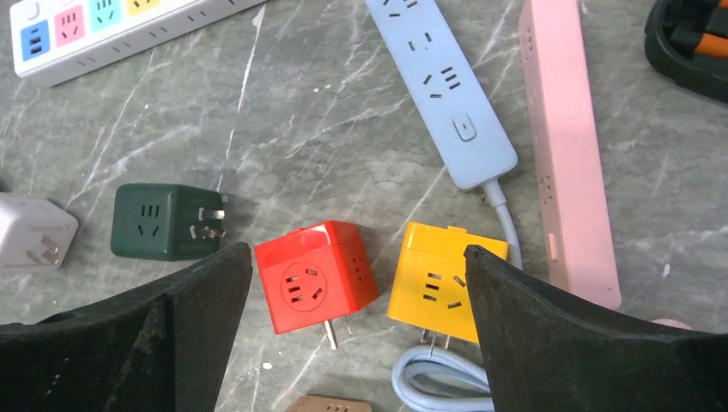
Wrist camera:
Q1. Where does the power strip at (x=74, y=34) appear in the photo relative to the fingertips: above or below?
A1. Above.

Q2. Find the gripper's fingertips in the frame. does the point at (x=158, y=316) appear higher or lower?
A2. Lower.

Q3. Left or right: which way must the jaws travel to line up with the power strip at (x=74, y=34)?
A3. Left.

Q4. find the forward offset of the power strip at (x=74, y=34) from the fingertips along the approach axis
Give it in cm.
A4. 25.8 cm.

